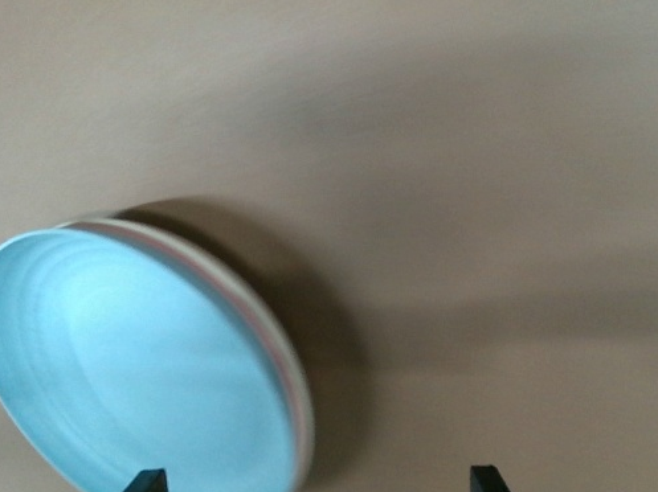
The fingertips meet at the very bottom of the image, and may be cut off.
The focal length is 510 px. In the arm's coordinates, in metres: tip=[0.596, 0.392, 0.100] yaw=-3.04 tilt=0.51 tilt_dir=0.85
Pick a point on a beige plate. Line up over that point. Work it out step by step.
Beige plate: at (303, 418)
Where the gripper would land: (407, 327)
Offset right in the image ≈ -0.039 m
Offset up in the image ≈ -0.038 m
Image right, in the arm's axes = (cos(yaw), sin(yaw)) = (cos(-3.04), sin(-3.04)) = (-0.995, -0.101)
Image up, in the arm's axes = (-sin(yaw), cos(yaw)) = (0.101, -0.995)
Move = offset right × image right + offset up × image up = -0.039 × (-0.995, -0.101) + (-0.038) × (0.101, -0.995) = (0.035, 0.042) m
Goal = tip + move = (0.596, 0.392) + (0.035, 0.042) = (0.631, 0.434) m
Length of the move = √(0.035² + 0.042²) = 0.055 m
Lined up to begin with (within 0.02 m)? 0.055 ≥ 0.02, so no
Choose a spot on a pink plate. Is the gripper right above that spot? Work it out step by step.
Pink plate: at (276, 344)
Where the gripper would land: (407, 327)
Offset right in the image ≈ -0.051 m
Offset up in the image ≈ 0.000 m
Image right, in the arm's axes = (cos(yaw), sin(yaw)) = (cos(-3.04), sin(-3.04)) = (-0.995, -0.101)
Image up, in the arm's axes = (-sin(yaw), cos(yaw)) = (0.101, -0.995)
Move = offset right × image right + offset up × image up = -0.051 × (-0.995, -0.101) + 0.000 × (0.101, -0.995) = (0.051, 0.005) m
Goal = tip + move = (0.596, 0.392) + (0.051, 0.005) = (0.647, 0.397) m
Length of the move = √(0.051² + 0.005²) = 0.051 m
Lined up (within 0.02 m)? 0.051 ≥ 0.02, so no
